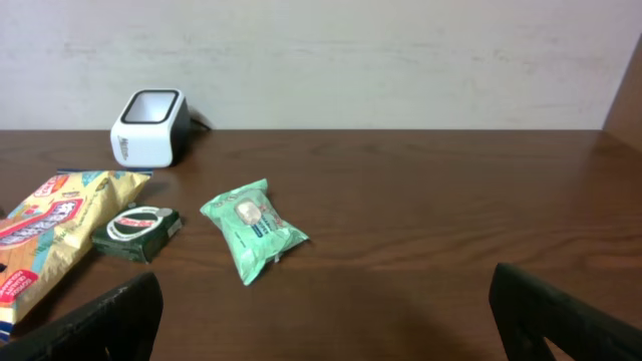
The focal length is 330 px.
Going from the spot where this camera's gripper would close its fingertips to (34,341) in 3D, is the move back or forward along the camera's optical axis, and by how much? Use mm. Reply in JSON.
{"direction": "back", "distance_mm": 31}

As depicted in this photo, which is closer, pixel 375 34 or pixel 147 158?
pixel 147 158

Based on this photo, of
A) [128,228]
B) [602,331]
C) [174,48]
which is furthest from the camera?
[174,48]

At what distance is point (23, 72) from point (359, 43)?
0.57 meters

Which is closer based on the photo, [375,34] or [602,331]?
[602,331]

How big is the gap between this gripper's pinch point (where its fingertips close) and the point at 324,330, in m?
0.19

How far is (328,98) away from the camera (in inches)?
22.91

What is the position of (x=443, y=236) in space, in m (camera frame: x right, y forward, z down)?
(0.138, 0.357, 0.063)

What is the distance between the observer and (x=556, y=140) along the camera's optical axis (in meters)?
0.58

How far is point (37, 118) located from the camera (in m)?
0.60

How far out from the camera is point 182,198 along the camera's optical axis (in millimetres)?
418

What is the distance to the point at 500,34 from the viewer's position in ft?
1.75

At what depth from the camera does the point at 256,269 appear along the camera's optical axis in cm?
30.1

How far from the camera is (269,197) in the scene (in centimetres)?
42.1

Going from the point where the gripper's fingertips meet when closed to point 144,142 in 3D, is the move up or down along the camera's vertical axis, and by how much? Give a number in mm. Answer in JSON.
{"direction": "up", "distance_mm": 87}

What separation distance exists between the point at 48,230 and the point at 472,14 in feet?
2.08

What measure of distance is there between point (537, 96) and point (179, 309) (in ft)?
2.16

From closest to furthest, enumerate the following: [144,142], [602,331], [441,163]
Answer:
[602,331], [144,142], [441,163]

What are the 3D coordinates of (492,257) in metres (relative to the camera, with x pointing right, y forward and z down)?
(0.178, 0.331, 0.080)

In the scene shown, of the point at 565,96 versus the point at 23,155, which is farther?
the point at 565,96

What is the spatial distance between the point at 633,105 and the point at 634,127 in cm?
3.8

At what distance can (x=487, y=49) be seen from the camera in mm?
544

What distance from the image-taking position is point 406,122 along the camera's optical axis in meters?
0.61

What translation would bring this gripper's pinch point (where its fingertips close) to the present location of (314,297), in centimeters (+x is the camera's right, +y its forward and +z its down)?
(-0.3, 19.3, 7.0)

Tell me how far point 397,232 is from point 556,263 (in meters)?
0.16

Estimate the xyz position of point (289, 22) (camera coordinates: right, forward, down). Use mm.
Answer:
(-46, 518, -250)

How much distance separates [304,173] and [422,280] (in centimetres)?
22.9
